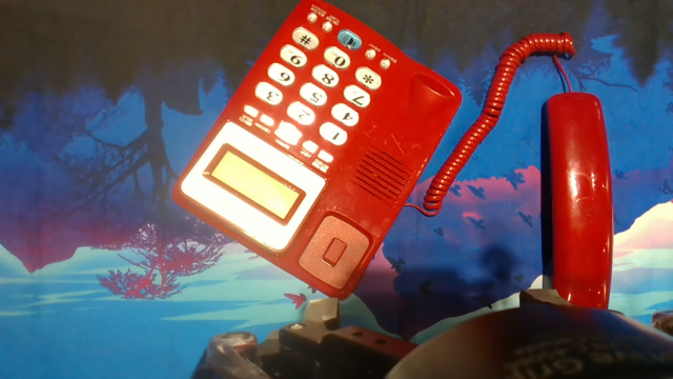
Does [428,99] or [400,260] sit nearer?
[428,99]

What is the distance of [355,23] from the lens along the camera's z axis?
1.308ft

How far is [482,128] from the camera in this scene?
412 mm

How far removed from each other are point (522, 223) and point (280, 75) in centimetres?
24.7

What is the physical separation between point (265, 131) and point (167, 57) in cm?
12.8

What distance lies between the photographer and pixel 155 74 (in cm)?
42.6

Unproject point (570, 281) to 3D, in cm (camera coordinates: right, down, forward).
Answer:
(18.7, 7.3, 39.4)

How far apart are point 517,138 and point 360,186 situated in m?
0.154

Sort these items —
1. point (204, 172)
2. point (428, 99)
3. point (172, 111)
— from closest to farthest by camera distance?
point (204, 172), point (428, 99), point (172, 111)

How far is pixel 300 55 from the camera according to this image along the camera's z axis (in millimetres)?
387

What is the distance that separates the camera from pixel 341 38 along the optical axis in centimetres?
39.4

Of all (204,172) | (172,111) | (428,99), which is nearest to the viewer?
(204,172)

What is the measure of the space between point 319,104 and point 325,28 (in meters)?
0.065

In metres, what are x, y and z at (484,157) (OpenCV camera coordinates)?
(0.126, -0.031, 0.426)

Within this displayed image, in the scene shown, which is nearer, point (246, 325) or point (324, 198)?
point (324, 198)

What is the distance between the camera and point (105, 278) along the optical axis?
1.407ft

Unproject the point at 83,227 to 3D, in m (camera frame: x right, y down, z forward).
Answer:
(-0.233, 0.032, 0.429)

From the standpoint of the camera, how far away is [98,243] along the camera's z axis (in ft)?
1.407

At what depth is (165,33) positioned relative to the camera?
42.5cm

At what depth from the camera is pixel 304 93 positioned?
0.382m

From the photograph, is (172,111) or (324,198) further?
(172,111)

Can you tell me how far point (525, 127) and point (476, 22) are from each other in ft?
0.336

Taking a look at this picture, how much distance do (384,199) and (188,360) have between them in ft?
0.754
